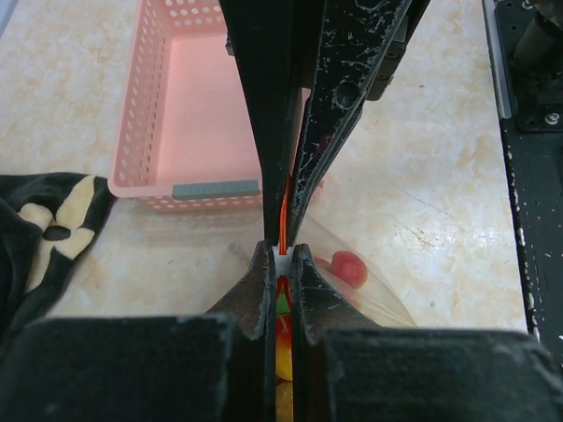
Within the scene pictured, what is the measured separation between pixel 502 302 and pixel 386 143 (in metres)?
0.20

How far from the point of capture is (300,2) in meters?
0.10

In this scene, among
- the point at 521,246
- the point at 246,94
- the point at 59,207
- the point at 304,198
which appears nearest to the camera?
the point at 246,94

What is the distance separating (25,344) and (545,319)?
418 millimetres

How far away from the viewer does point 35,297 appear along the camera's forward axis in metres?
0.38

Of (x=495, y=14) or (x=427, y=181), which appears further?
(x=495, y=14)

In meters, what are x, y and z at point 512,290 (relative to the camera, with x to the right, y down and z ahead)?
(0.225, 0.078, 0.351)

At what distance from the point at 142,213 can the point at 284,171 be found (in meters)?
0.33

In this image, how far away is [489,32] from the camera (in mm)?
462

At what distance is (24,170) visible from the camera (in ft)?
1.51

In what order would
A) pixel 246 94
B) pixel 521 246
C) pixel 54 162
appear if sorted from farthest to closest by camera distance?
pixel 54 162
pixel 521 246
pixel 246 94

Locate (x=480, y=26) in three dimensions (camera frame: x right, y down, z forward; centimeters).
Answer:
(26.0, -24.1, 46.7)

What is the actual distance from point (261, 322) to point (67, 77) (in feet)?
1.86

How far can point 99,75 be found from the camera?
50.4 cm

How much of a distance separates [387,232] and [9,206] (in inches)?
15.58

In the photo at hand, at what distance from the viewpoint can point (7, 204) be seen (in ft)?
1.24

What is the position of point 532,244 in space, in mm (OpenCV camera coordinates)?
(254, 34, 363)

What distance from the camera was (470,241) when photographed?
0.37 meters

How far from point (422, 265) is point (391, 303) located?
5.2 cm

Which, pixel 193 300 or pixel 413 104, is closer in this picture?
pixel 193 300

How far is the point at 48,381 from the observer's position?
1.23 inches

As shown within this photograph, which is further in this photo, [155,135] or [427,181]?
[155,135]

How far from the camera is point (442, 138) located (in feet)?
1.36
